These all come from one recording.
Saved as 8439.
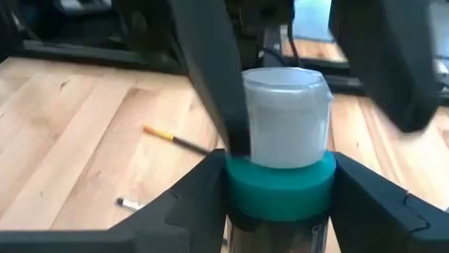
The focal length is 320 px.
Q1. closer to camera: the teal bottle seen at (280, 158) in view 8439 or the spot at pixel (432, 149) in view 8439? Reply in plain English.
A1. The closer one is the teal bottle seen at (280, 158) in view 8439.

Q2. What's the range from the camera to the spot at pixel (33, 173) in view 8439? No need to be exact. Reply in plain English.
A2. I'd say 0.35 meters.

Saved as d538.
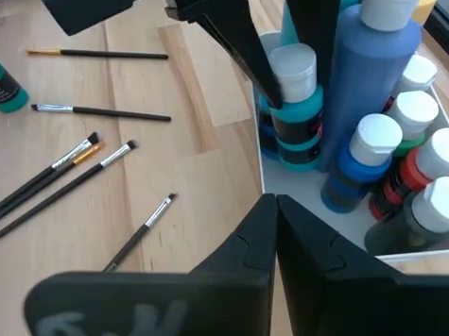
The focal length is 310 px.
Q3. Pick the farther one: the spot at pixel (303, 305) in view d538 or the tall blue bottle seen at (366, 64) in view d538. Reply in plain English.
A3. Looks like the tall blue bottle seen at (366, 64) in view d538.

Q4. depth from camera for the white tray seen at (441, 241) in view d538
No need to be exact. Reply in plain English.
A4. Roughly 0.17 meters from the viewpoint.

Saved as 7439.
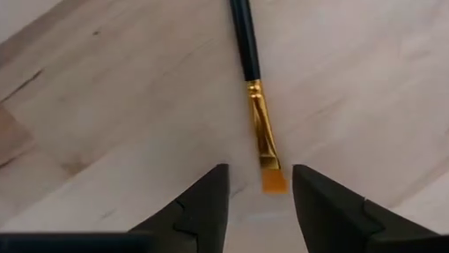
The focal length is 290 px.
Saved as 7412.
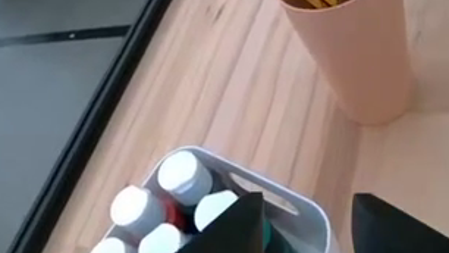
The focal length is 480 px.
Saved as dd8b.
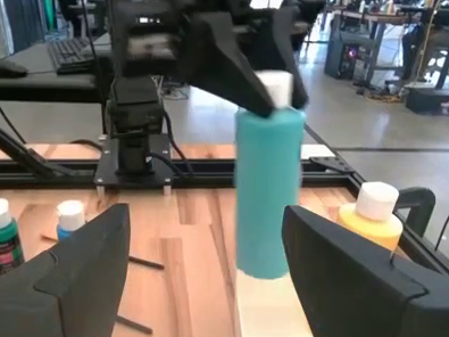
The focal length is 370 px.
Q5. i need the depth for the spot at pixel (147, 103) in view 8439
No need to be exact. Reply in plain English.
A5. It's roughly 0.45 meters from the lens.

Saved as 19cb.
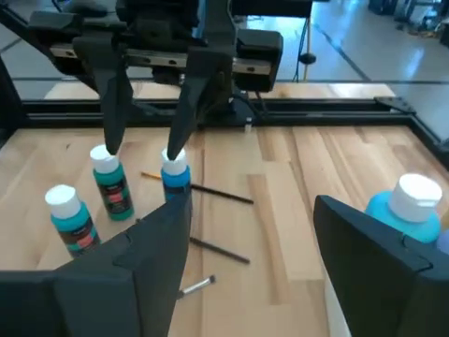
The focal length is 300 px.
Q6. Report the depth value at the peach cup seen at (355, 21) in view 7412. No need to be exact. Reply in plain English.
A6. 0.28 meters, roughly.

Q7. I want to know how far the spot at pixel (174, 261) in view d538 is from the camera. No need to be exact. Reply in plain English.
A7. I'd say 0.25 meters.

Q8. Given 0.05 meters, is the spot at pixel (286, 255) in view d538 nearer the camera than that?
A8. no

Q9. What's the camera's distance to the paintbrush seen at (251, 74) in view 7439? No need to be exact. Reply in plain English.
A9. Looks like 0.10 meters.

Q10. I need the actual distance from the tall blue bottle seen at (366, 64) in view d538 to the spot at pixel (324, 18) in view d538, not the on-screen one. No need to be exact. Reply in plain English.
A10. The distance is about 0.04 meters.

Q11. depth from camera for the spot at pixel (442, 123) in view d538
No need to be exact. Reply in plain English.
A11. Somewhere near 0.20 meters.

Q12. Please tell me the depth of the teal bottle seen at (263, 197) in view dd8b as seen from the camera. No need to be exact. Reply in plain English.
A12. Estimated at 0.27 meters.

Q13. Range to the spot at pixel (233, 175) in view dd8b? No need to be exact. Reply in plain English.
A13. It's 0.63 meters away.

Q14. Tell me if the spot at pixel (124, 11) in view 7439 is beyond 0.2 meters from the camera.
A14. no

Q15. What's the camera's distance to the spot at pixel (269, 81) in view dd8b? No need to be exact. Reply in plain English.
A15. Looks like 0.26 meters.

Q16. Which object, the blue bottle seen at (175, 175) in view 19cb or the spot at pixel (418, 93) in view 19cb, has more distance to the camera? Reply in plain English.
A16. It's the spot at pixel (418, 93) in view 19cb.

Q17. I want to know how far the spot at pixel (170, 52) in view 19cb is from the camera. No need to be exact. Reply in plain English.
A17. Somewhere near 0.23 meters.

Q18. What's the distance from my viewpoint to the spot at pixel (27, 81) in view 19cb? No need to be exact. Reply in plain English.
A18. About 2.51 meters from the camera.

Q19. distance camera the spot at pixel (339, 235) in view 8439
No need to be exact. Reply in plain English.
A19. 0.09 meters or so.

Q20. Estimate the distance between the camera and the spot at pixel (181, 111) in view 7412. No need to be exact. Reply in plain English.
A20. Depth: 0.48 meters.

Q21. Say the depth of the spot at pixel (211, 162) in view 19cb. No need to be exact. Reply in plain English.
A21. The camera is 0.48 meters from the spot at pixel (211, 162) in view 19cb.

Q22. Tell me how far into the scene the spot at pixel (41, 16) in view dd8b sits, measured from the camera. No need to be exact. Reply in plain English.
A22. The spot at pixel (41, 16) in view dd8b sits about 4.72 meters away.

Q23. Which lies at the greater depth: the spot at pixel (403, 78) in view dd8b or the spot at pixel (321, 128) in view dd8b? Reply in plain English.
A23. The farther one is the spot at pixel (403, 78) in view dd8b.

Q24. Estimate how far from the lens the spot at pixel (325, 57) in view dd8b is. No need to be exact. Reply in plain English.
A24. The spot at pixel (325, 57) in view dd8b sits about 5.54 meters away.

